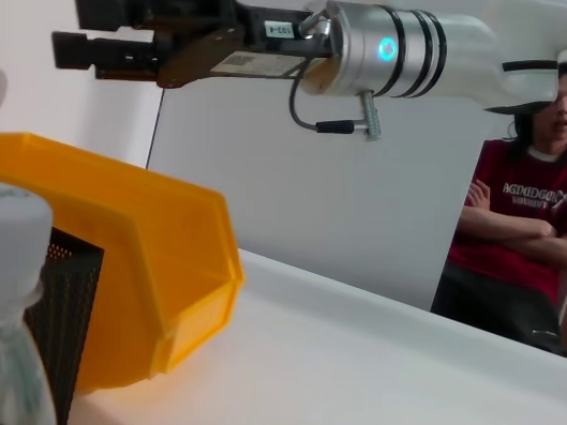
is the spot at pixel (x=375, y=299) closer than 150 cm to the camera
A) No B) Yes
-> B
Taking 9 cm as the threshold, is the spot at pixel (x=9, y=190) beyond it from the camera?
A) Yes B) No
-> A
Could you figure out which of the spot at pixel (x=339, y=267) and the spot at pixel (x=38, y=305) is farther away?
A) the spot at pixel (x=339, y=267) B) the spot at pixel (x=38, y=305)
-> A
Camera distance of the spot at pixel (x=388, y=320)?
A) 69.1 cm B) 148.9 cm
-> A
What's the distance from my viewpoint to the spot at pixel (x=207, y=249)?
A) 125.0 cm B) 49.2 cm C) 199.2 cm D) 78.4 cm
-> B
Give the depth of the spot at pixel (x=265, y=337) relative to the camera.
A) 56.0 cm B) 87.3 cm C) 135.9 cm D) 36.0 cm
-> A
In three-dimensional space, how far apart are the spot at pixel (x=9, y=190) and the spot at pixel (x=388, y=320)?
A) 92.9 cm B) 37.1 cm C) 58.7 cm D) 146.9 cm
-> C
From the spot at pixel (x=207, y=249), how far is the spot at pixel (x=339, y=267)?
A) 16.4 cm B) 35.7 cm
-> B
